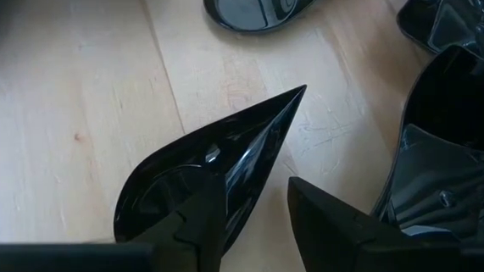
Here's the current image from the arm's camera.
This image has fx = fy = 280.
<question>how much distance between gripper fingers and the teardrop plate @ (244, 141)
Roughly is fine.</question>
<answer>About 0.02m</answer>
